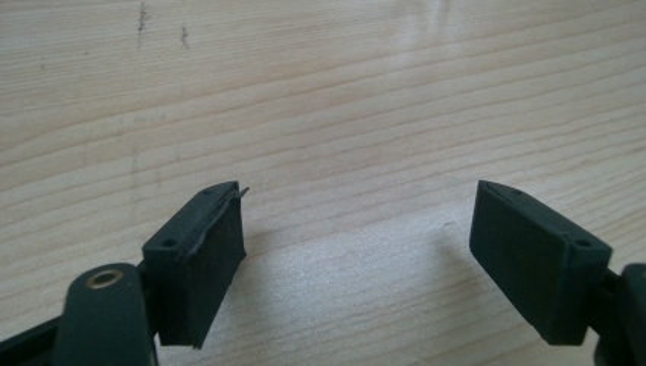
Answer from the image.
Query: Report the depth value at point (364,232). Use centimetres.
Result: 11.6cm
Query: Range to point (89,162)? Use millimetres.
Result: 129mm
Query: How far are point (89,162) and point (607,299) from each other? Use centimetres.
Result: 16.3cm
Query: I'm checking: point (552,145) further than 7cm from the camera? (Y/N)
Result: Y
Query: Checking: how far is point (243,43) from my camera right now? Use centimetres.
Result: 15.9cm
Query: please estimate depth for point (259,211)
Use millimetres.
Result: 120mm
